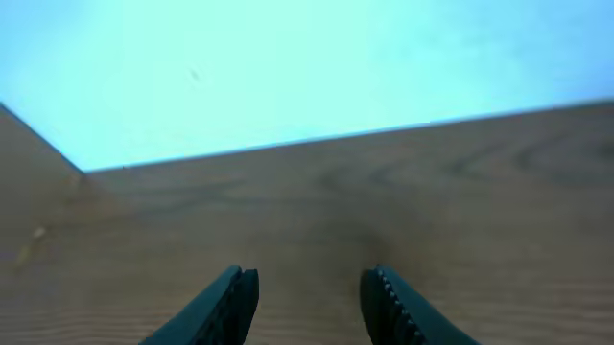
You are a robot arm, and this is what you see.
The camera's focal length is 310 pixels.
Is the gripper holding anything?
No, there is nothing between its two black fingers.
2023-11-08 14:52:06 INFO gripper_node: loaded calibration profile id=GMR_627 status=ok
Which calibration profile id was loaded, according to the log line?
GMR_627
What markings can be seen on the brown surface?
It has blurry, darker streaks and patches that look like wood grain.
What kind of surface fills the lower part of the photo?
A dark brown, wood-like surface
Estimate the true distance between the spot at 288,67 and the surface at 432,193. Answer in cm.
27.7 centimeters.
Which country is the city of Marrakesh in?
Morocco
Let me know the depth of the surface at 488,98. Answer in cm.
48.8 centimeters.
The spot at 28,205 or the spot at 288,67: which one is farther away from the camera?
The spot at 28,205.
